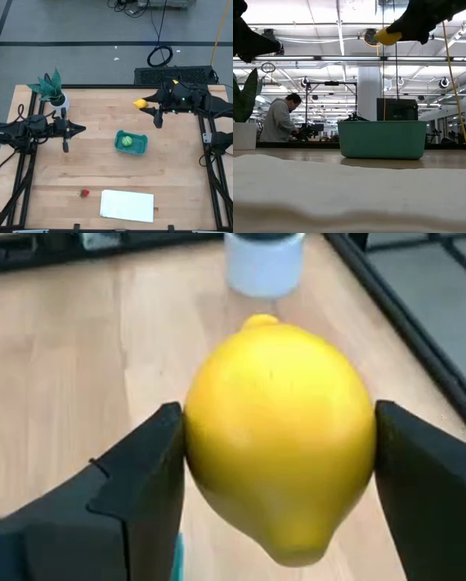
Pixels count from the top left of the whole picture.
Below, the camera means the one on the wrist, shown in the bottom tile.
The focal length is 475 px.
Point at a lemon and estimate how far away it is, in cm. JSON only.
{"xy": [277, 452], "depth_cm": 8.9}
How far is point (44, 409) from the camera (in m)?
0.46
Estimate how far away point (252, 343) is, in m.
0.10
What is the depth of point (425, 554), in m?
0.08
